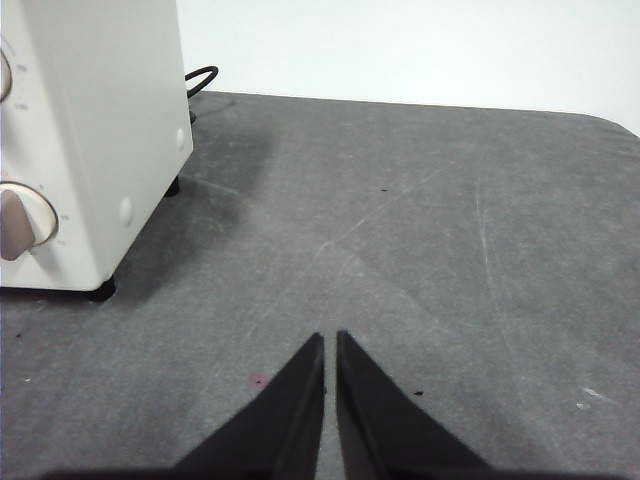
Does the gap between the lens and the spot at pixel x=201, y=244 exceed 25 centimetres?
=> Yes
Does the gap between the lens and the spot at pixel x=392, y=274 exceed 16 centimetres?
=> Yes
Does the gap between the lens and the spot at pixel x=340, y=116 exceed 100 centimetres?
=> No
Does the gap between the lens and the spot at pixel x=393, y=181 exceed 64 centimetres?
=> No
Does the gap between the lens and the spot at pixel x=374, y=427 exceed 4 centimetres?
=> Yes
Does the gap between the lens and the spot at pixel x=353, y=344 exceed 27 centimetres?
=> No
